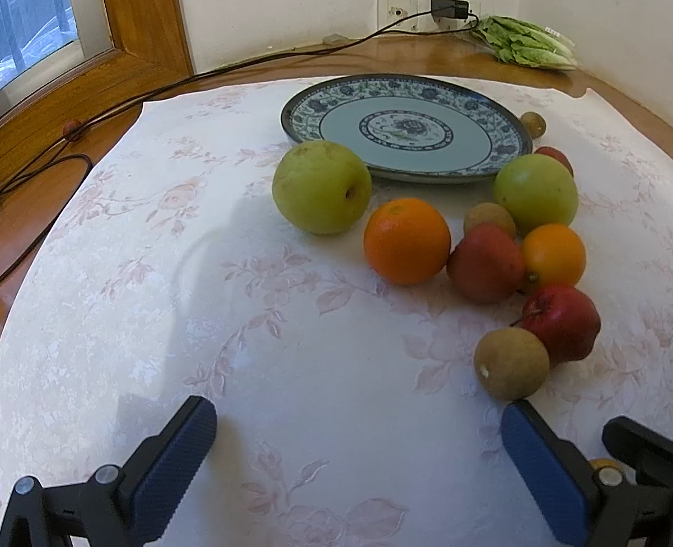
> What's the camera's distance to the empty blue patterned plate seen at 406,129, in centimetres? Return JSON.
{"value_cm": 23}
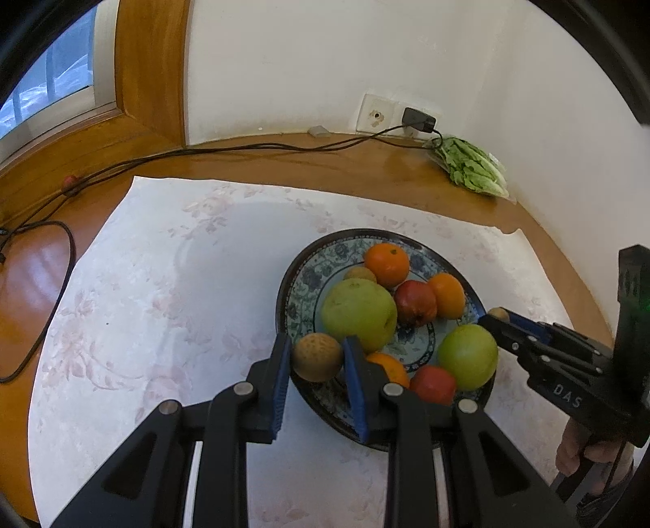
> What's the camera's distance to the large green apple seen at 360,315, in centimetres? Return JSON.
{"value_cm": 13}
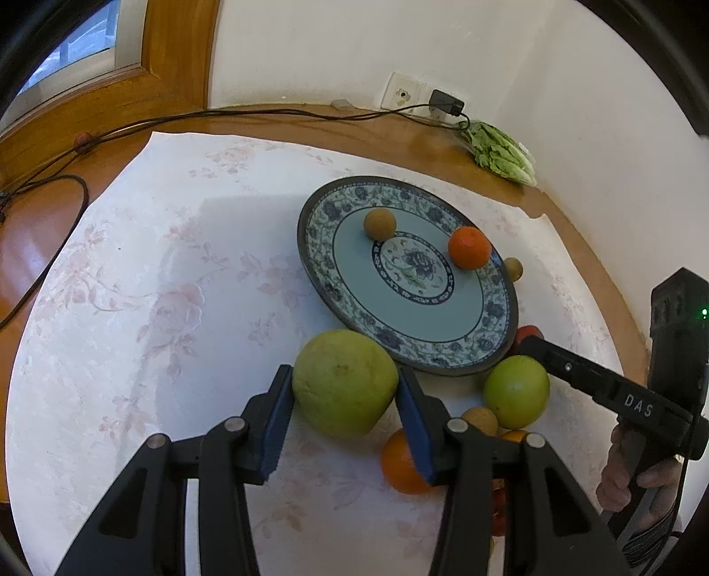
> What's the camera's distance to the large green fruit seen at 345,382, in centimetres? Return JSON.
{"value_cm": 9}
